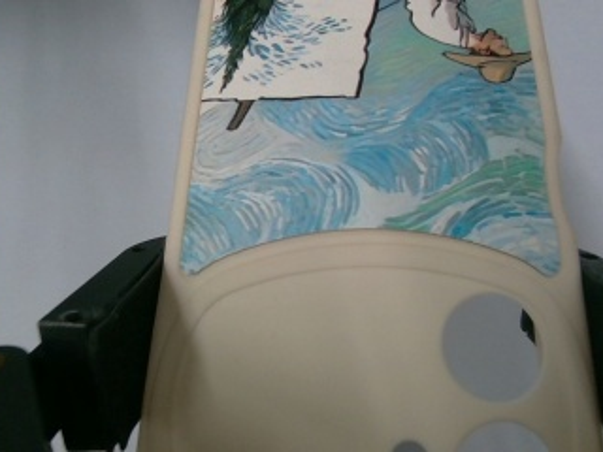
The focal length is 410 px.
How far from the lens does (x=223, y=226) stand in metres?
0.070

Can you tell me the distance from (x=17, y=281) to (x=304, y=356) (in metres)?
0.194

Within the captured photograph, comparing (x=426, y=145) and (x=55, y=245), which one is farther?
(x=55, y=245)

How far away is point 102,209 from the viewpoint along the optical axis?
0.682 feet

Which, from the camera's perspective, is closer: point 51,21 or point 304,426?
point 304,426

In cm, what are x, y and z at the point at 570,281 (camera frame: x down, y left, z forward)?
(0.9, -4.5, 6.7)

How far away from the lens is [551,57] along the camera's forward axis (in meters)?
0.203

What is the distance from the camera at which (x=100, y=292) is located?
64mm

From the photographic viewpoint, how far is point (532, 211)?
0.067m

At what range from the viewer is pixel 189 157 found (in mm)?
75

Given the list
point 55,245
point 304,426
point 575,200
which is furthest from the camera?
point 55,245

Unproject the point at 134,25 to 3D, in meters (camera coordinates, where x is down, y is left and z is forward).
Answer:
(-0.122, 0.101, 0.251)

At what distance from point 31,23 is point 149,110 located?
118 millimetres

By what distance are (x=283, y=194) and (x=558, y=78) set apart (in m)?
0.195

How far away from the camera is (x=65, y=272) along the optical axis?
19.9cm

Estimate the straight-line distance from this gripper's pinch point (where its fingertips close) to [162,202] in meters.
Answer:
0.124

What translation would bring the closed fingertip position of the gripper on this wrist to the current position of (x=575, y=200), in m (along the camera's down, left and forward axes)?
(-0.020, -0.109, 0.064)

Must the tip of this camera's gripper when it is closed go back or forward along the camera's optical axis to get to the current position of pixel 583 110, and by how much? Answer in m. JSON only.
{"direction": "forward", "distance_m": 0.078}

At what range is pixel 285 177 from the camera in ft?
0.233

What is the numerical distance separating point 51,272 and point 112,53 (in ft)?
0.437

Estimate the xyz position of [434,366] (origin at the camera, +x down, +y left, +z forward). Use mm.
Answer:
(21, -20, 62)

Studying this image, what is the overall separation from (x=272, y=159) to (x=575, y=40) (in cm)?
21.4

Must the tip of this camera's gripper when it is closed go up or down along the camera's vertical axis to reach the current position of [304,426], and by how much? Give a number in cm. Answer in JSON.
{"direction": "down", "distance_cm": 2.2}

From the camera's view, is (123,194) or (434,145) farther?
(123,194)

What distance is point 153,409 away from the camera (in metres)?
0.067

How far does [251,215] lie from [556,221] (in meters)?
0.052

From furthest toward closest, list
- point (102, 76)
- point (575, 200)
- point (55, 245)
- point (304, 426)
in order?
point (102, 76) → point (55, 245) → point (575, 200) → point (304, 426)
